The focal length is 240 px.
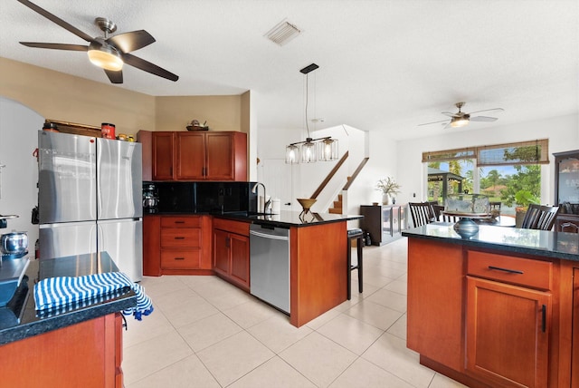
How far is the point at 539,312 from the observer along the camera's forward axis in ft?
4.06

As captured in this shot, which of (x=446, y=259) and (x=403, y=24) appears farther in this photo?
(x=403, y=24)

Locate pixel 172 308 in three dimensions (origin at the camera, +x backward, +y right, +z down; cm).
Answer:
(-250, -121, 118)

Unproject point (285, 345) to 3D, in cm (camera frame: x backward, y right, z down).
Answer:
(-192, -3, 120)

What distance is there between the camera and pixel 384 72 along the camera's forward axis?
122 inches

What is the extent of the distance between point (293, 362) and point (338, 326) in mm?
614

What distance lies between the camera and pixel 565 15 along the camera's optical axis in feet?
6.77

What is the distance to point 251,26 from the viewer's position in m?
2.21

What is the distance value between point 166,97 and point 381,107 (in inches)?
144

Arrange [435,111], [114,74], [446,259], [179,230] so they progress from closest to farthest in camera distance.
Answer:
1. [446,259]
2. [114,74]
3. [179,230]
4. [435,111]

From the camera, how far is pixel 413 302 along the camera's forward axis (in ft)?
5.56

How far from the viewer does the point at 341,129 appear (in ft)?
21.7

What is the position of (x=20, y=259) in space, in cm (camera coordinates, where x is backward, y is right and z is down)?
(-91, -101, 25)

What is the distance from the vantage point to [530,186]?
5.34m

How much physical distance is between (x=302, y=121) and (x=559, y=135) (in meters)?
5.23

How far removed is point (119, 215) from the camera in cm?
298

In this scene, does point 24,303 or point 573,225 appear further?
point 573,225

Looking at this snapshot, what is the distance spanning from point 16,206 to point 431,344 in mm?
5106

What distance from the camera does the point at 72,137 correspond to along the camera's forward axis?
2.69 m

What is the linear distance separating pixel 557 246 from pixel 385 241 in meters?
4.20

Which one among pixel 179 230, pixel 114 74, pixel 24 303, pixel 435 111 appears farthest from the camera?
pixel 435 111

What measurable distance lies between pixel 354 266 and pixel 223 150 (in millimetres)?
2433

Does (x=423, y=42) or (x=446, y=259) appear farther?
(x=423, y=42)
